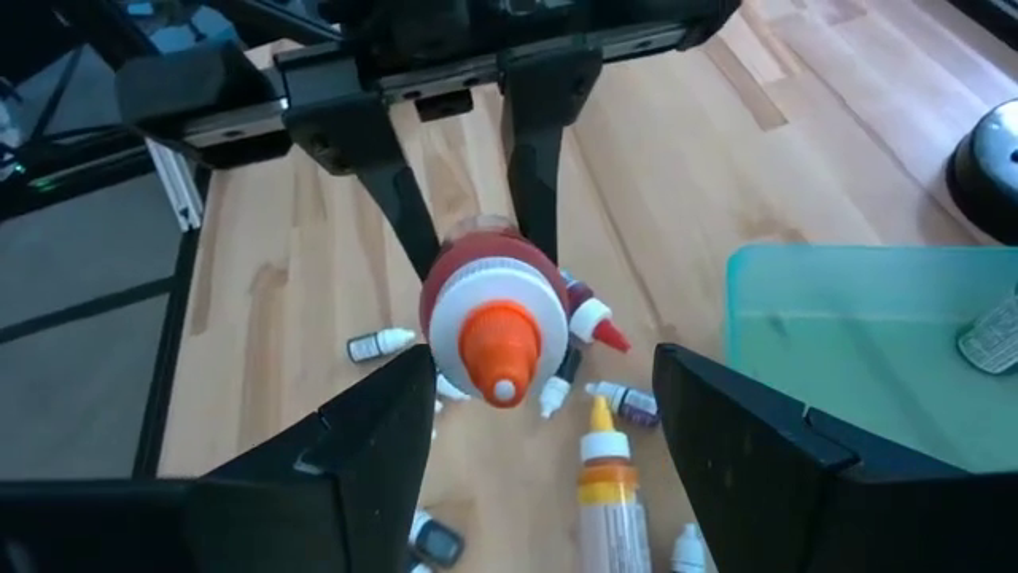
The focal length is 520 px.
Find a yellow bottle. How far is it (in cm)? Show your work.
Pixel: (613, 516)
Endpoints: (579, 485), (638, 484)
Span in the image = sqrt((638 - 579)**2 + (485 - 484)**2) = 59 px
Physical span ~ 3.1 cm
Distance = focal length * physical span / span in the image = 520 * 3.1 / 59 = 27.3 cm
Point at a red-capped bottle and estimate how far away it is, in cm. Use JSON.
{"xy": [592, 327], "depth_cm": 33.5}
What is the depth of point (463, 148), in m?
0.487
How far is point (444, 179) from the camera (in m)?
0.471
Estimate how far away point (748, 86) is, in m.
0.453
